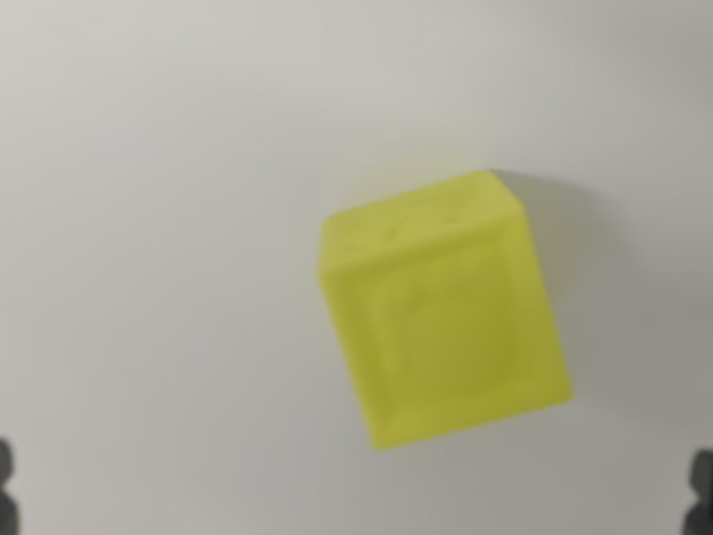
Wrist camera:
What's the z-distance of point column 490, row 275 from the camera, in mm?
About 216 mm.
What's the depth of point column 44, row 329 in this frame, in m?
About 0.271 m.
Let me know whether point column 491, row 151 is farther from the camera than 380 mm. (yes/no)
No.
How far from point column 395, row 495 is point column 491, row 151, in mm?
About 118 mm.
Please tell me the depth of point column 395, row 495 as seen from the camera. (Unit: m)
About 0.287 m.
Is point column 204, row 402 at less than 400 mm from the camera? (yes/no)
Yes.
